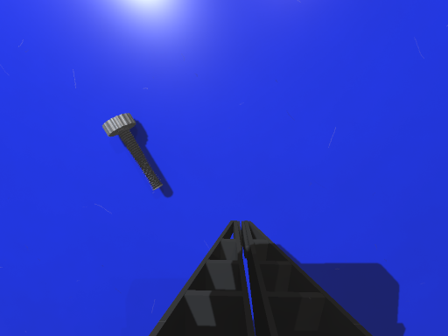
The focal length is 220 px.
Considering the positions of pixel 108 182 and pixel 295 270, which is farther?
pixel 108 182

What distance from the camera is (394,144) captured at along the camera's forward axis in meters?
0.146

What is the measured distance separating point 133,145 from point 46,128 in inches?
2.74

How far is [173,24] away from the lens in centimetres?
13.8

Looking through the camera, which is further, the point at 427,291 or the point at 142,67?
the point at 427,291

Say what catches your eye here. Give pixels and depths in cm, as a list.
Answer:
- bolt (122, 128): 14.0 cm

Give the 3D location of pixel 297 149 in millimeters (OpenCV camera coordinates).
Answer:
(50, -13, 150)

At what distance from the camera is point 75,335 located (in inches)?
7.49

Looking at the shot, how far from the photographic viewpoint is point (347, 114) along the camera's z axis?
0.144 metres

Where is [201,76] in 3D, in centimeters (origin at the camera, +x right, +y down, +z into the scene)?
(-1.5, -6.0, 14.3)

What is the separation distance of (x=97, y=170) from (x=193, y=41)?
11.2 cm

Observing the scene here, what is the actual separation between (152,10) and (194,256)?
6.79 inches

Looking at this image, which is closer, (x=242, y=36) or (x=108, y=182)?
(x=242, y=36)

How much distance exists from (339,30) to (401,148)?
0.087m

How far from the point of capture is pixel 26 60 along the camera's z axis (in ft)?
0.481

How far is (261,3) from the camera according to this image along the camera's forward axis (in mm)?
134

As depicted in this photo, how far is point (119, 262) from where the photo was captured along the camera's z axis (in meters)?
0.174

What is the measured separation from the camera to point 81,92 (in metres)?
0.149
